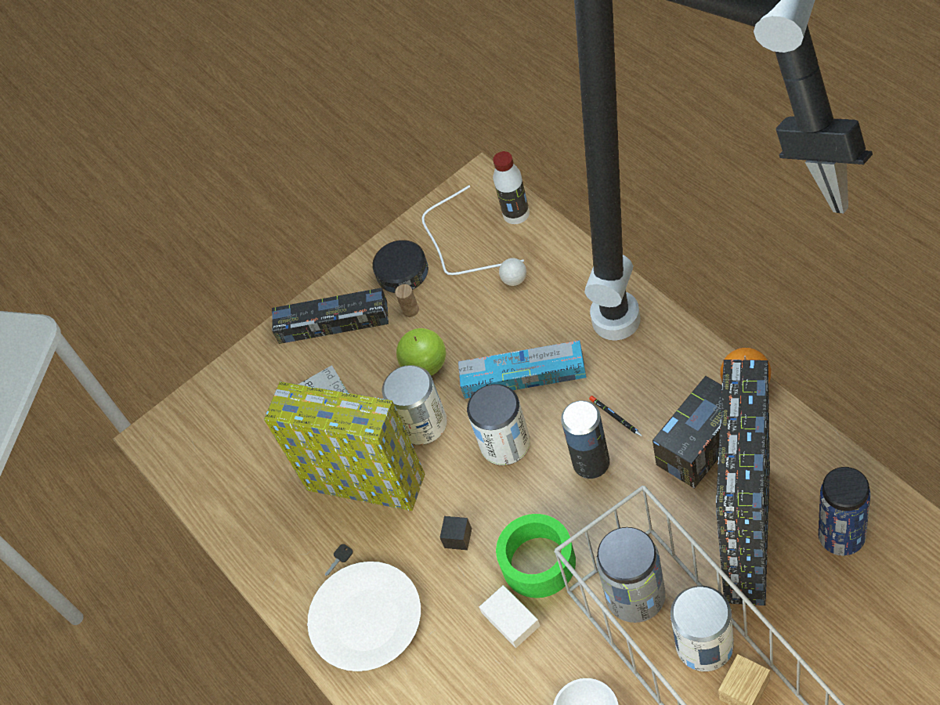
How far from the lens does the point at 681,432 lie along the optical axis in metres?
1.898

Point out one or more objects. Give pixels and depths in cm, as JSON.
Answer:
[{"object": "block", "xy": [455, 533], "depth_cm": 192.2}]

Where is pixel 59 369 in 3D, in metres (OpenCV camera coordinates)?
(-0.908, 0.037, 3.088)

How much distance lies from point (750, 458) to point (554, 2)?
205.6cm

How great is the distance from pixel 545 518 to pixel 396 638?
0.256 m

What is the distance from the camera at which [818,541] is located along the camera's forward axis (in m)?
1.853

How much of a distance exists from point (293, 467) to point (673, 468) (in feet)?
1.750

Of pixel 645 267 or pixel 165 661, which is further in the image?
pixel 645 267

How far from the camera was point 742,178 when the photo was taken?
3.025 meters

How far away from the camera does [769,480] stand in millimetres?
1915

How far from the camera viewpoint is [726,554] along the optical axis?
5.586 feet

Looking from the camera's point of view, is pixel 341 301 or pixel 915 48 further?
pixel 915 48

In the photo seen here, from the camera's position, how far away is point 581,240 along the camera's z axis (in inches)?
86.58

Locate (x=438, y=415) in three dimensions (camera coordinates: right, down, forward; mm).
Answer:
(-46, 91, 2014)

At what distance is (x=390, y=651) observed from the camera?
186.6 cm

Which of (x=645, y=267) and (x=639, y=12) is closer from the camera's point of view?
(x=645, y=267)

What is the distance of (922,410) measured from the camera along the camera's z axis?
8.678ft

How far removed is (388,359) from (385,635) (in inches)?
17.75
